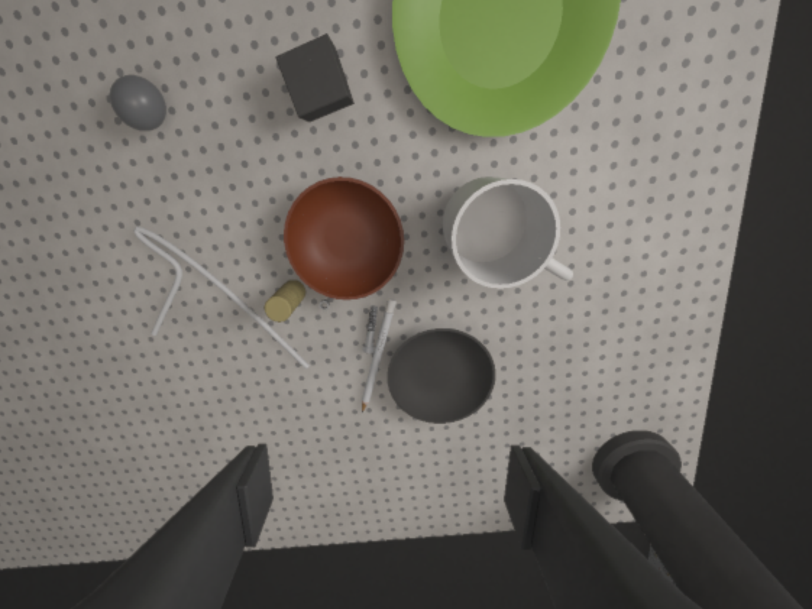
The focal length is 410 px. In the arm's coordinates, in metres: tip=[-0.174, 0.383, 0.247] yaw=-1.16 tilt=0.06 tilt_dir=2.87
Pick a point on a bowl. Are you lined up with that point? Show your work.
Bowl: at (343, 237)
Where the gripper would land: (400, 256)
Error right in the image ≈ -0.054 m
Error up in the image ≈ 0.011 m
Image right, in the arm's axes = (cos(yaw), sin(yaw)) = (cos(-1.16), sin(-1.16)) = (0.399, -0.917)
Image up, in the arm's axes = (-sin(yaw), cos(yaw)) = (0.917, 0.399)
Move = error right × image right + error up × image up = -0.054 × (0.399, -0.917) + 0.011 × (0.917, 0.399) = (-0.011, 0.054) m
New position = tip + move = (-0.174, 0.383) + (-0.011, 0.054) = (-0.185, 0.437) m
Distance to move = √((-0.011)² + 0.054²) = 0.055 m
Lined up (within 0.02 m)? 0.055 ≥ 0.02, so no
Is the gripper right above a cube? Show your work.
Cube: at (314, 78)
Where the gripper would land: (400, 256)
Error right in the image ≈ -0.065 m
Error up in the image ≈ 0.133 m
Image right, in the arm's axes = (cos(yaw), sin(yaw)) = (cos(-1.16), sin(-1.16)) = (0.399, -0.917)
Image up, in the arm's axes = (-sin(yaw), cos(yaw)) = (0.917, 0.399)
Move = error right × image right + error up × image up = -0.065 × (0.399, -0.917) + 0.133 × (0.917, 0.399) = (0.096, 0.113) m
New position = tip + move = (-0.174, 0.383) + (0.096, 0.113) = (-0.078, 0.496) m
Distance to move = √(0.096² + 0.113²) = 0.148 m
Lined up (within 0.02 m)? 0.148 ≥ 0.02, so no
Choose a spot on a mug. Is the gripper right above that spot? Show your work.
Mug: at (502, 232)
Where the gripper would land: (400, 256)
Error right in the image ≈ 0.094 m
Error up in the image ≈ 0.018 m
Image right, in the arm's axes = (cos(yaw), sin(yaw)) = (cos(-1.16), sin(-1.16)) = (0.399, -0.917)
Image up, in the arm's axes = (-sin(yaw), cos(yaw)) = (0.917, 0.399)
Move = error right × image right + error up × image up = 0.094 × (0.399, -0.917) + 0.018 × (0.917, 0.399) = (0.054, -0.079) m
New position = tip + move = (-0.174, 0.383) + (0.054, -0.079) = (-0.120, 0.304) m
Distance to move = √(0.054² + (-0.079)²) = 0.096 m
Lined up (within 0.02 m)? 0.096 ≥ 0.02, so no
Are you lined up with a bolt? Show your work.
Bolt: at (371, 330)
Where the gripper would land: (400, 256)
Error right in the image ≈ -0.028 m
Error up in the image ≈ -0.080 m
Image right, in the arm's axes = (cos(yaw), sin(yaw)) = (cos(-1.16), sin(-1.16)) = (0.399, -0.917)
Image up, in the arm's axes = (-sin(yaw), cos(yaw)) = (0.917, 0.399)
Move = error right × image right + error up × image up = -0.028 × (0.399, -0.917) + (-0.080) × (0.917, 0.399) = (-0.085, -0.006) m
New position = tip + move = (-0.174, 0.383) + (-0.085, -0.006) = (-0.259, 0.377) m
Distance to move = √((-0.085)² + (-0.006)²) = 0.085 m
Lined up (within 0.02 m)? 0.085 ≥ 0.02, so no
